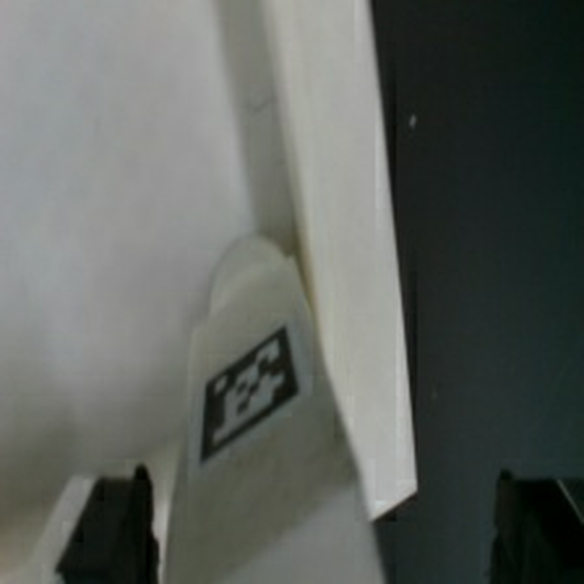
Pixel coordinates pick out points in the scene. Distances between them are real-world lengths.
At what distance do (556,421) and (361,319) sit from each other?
0.116 m

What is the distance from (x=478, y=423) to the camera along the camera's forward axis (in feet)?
0.591

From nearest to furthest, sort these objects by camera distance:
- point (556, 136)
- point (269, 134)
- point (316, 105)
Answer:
point (316, 105) → point (269, 134) → point (556, 136)

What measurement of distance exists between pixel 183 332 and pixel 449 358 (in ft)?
0.354

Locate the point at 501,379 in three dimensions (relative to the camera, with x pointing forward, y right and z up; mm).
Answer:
(179, 89, -22)

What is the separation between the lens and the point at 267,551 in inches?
2.50

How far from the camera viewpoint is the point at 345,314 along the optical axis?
13.1 cm

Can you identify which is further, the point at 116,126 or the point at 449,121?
the point at 449,121

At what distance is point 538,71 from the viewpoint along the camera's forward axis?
161 mm

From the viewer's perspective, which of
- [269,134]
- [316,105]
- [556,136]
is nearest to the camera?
[316,105]

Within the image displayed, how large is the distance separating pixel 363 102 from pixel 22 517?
142 millimetres

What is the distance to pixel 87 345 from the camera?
0.472 ft

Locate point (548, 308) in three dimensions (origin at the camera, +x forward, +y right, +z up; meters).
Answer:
(0.178, 0.109, -0.005)

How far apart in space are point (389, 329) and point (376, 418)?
18 millimetres

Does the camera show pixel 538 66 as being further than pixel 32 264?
Yes

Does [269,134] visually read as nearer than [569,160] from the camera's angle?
Yes

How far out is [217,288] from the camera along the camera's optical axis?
141 mm

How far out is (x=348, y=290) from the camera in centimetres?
13.0

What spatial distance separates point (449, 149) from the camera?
159 millimetres

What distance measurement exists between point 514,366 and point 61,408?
7.11 inches

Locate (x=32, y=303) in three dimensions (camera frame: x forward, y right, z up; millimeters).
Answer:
(139, -89, -3)

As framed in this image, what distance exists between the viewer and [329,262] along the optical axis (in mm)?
127

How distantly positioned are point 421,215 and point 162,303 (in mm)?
99
